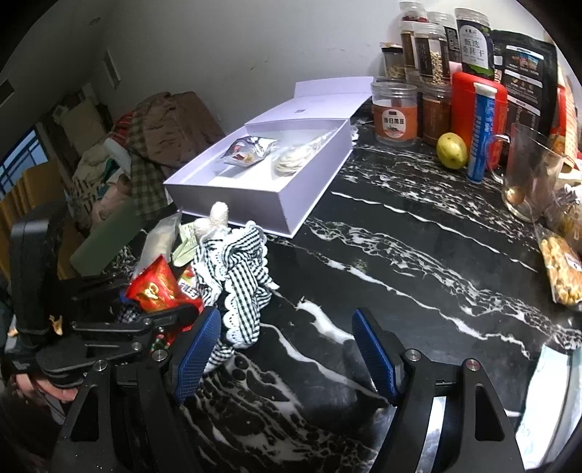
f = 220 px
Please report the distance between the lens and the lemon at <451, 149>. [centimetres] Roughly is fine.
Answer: 23 centimetres
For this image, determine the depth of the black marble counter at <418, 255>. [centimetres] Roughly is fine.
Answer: 18 centimetres
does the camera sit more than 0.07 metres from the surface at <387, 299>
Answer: yes
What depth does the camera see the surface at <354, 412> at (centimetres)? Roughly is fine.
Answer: 11 centimetres
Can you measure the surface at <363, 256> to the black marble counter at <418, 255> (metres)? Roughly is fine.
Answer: 0.05 metres
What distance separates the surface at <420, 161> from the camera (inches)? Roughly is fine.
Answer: 11 inches
